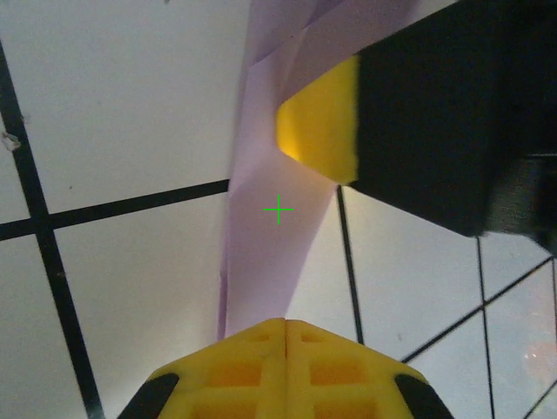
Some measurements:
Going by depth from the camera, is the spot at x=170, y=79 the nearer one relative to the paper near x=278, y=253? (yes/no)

yes

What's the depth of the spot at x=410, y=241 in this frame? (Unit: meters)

about 0.165m

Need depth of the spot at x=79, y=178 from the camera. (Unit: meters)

about 0.091m

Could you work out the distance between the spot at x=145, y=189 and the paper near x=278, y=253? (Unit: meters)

about 0.051m

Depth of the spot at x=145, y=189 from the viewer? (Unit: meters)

about 0.100m

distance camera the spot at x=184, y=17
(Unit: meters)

about 0.104m

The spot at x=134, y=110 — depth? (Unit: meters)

about 0.097m

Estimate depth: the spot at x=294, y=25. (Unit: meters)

about 0.125m

